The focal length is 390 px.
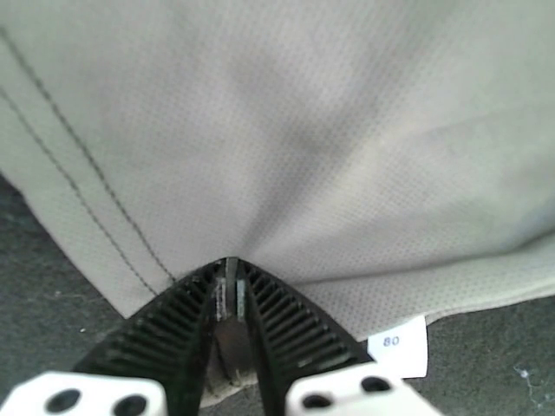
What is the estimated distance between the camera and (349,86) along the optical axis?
123 mm

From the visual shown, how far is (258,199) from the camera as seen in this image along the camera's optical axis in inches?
5.46

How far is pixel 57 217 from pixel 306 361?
0.324 feet

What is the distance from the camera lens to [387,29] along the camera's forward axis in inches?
4.64

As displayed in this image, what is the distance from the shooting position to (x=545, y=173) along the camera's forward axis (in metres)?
0.14

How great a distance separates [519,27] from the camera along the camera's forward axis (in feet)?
0.40

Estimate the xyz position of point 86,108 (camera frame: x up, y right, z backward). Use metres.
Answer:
(0.030, -0.057, -0.125)

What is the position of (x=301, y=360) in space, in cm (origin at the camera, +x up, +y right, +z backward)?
(-3.9, 0.8, -9.7)

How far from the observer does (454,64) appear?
12.3 centimetres

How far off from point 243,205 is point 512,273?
10.5 cm

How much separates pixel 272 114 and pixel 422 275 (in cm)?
8.5

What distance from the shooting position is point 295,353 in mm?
99

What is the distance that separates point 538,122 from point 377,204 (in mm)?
61

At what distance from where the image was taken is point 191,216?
0.459 ft

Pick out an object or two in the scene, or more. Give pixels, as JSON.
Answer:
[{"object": "small white label", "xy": [395, 344]}]
